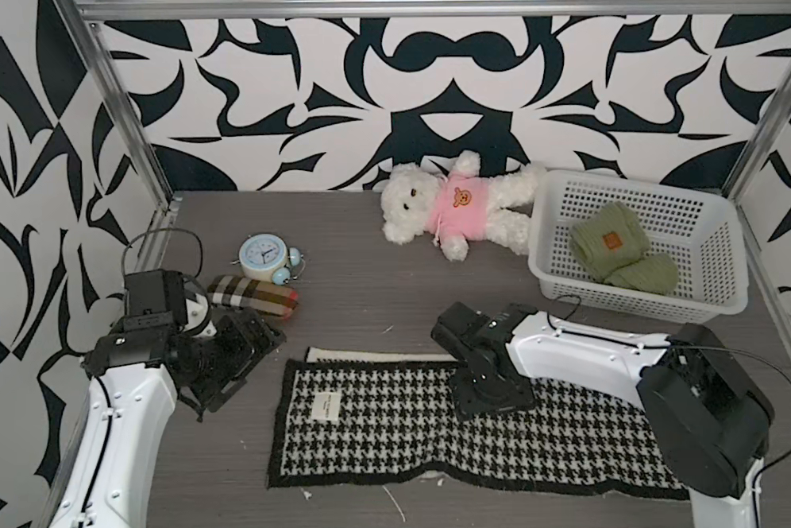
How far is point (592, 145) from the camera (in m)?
1.181
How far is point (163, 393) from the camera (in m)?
0.546
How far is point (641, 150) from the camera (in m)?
1.194
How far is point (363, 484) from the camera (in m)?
0.854
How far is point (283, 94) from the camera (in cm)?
108.3
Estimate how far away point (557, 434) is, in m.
0.904
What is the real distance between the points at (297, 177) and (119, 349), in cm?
71.1
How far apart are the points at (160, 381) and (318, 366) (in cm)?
43.9
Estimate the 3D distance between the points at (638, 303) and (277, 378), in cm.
59.9
